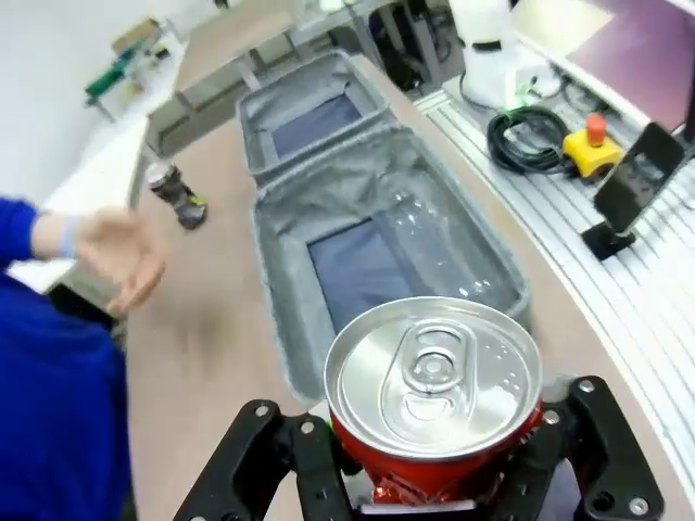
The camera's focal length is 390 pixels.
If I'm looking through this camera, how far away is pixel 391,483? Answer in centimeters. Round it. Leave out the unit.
9
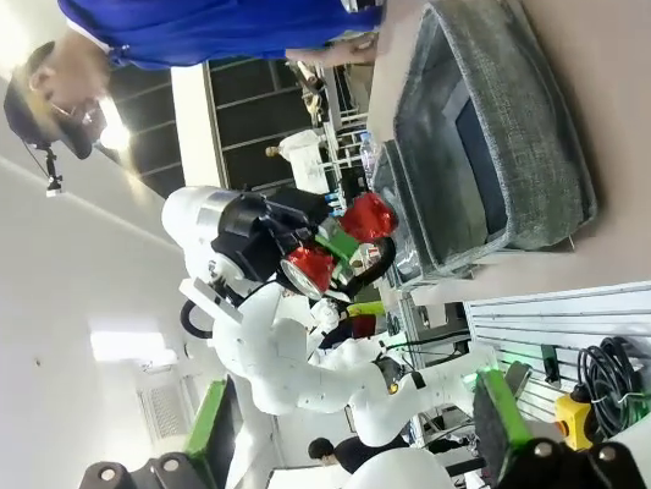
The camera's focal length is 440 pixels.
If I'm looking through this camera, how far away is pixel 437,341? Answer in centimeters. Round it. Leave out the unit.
244
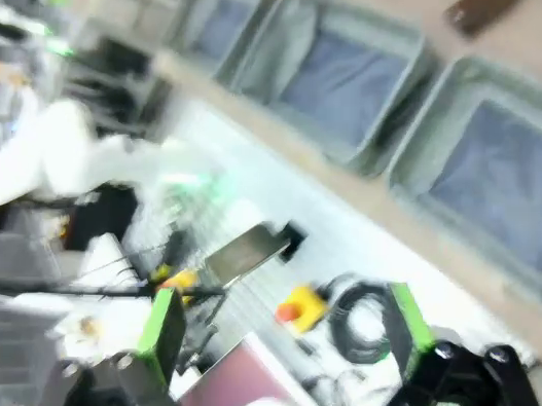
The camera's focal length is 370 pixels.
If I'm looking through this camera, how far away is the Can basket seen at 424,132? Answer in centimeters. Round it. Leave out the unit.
47
